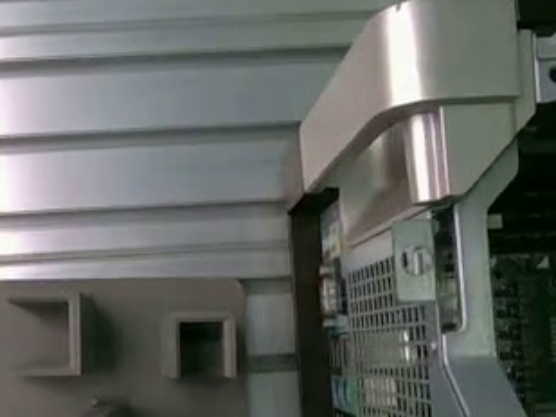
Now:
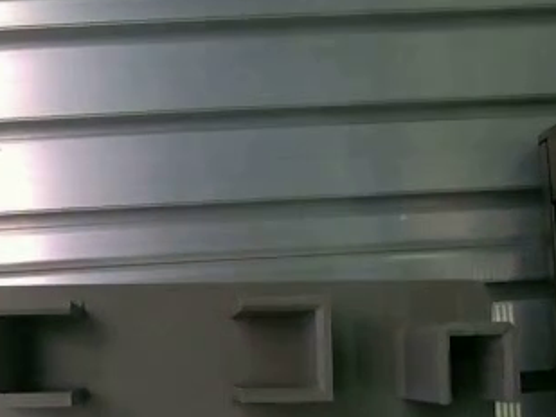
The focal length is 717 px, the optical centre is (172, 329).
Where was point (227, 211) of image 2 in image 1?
[26, 220]
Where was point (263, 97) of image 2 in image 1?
[56, 125]
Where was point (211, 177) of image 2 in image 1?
[12, 192]
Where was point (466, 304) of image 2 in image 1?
[223, 298]
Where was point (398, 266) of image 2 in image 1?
[168, 266]
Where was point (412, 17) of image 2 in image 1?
[184, 57]
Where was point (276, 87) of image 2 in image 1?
[67, 116]
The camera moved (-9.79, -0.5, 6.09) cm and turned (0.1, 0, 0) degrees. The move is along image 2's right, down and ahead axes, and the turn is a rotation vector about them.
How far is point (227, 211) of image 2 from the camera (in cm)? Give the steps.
In image 1: (26, 220)
Lens distortion: small
Without the rotation = (26, 220) rotated by (-0.1, 0, 0) degrees = (26, 221)
Disparity in x = 26 - 227 = -201 px
Pixels from centre = 26 - 172 = -146 px
Depth = (focal length * move right - pixels from centre * move ahead) / disparity = (717 * (-9.79) - (-146) * 6.09) / (-201) = (-7019.43 - (-889.14)) / (-201) = -6130.29 / (-201) = 30.5 cm
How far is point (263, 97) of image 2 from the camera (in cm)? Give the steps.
In image 1: (56, 125)
Lens distortion: small
Without the rotation = (56, 125) rotated by (-0.1, 0, 0) degrees = (56, 126)
Disparity in x = 56 - 263 = -207 px
Pixels from centre = 56 - 172 = -116 px
Depth = (focal length * move right - pixels from centre * move ahead) / disparity = (717 * (-9.79) - (-116) * 6.09) / (-207) = (-7019.43 - (-706.44)) / (-207) = -6312.99 / (-207) = 30.5 cm
